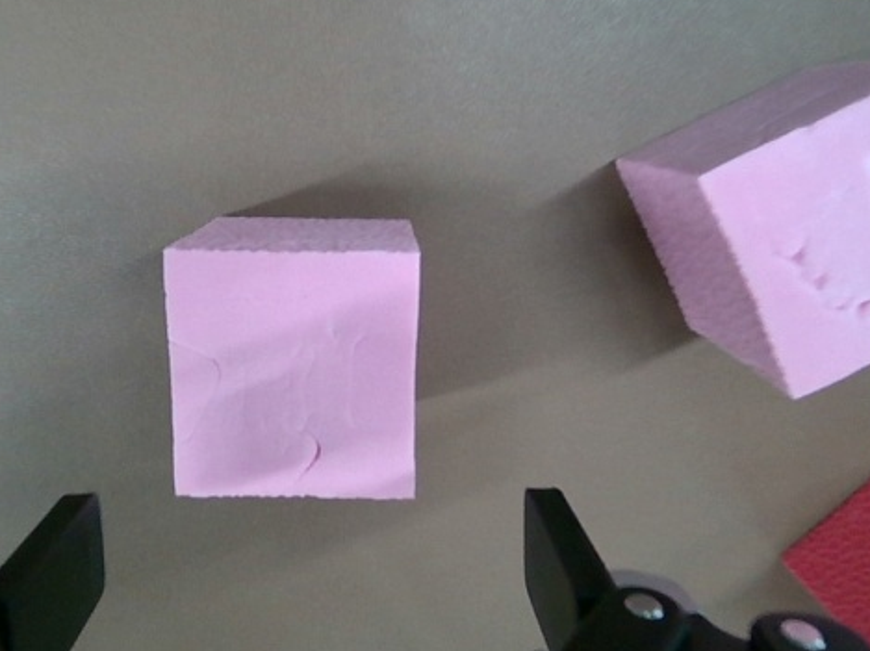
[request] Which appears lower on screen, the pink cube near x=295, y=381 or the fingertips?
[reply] In the image, the fingertips appear lower than the pink cube near x=295, y=381.
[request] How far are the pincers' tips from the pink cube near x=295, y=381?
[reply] 2.8 cm, roughly.
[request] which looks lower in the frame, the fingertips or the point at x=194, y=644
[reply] In the frame, the point at x=194, y=644 appears lower than the fingertips.
